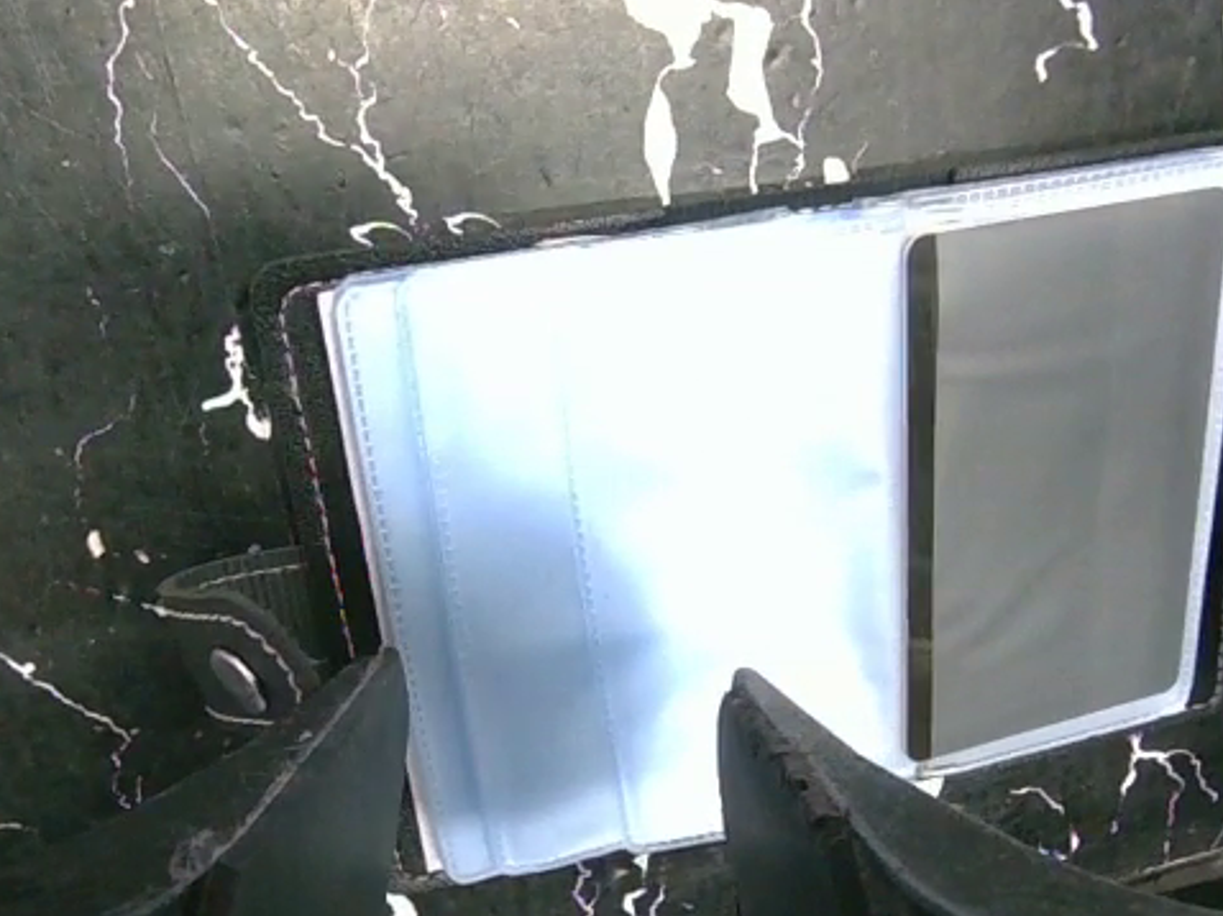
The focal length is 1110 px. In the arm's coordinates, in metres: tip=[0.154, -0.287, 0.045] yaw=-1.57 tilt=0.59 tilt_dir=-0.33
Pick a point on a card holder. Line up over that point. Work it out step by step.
Card holder: at (594, 469)
Where the gripper would land: (531, 643)
Offset right in the image ≈ 0.009 m
Offset up in the image ≈ 0.026 m
Image right, in the arm's axes = (cos(yaw), sin(yaw)) = (cos(-1.57), sin(-1.57)) = (0.001, -1.000)
Image up, in the arm's axes = (-sin(yaw), cos(yaw)) = (1.000, 0.001)
Move = offset right × image right + offset up × image up = 0.009 × (0.001, -1.000) + 0.026 × (1.000, 0.001) = (0.026, -0.009) m
Target = tip + move = (0.154, -0.287) + (0.026, -0.009) = (0.180, -0.296) m
Distance to move = √(0.026² + (-0.009)²) = 0.028 m
Lined up before moving (within 0.02 m)? 0.028 ≥ 0.02, so no
